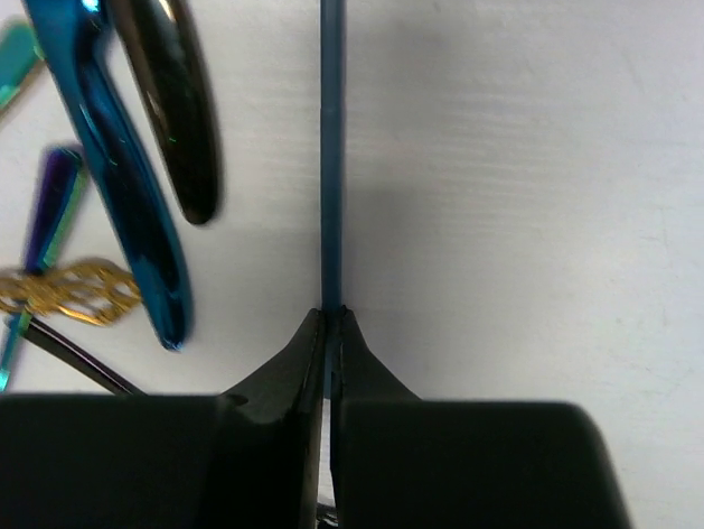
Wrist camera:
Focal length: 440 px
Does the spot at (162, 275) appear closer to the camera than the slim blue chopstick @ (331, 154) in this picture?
no
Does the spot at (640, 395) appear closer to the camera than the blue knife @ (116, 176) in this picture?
no
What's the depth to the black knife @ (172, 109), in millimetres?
Roughly 116 millimetres.
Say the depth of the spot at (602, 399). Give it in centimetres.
Approximately 15.7 centimetres.
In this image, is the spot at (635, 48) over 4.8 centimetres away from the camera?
yes
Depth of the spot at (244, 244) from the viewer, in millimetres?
138 millimetres from the camera.
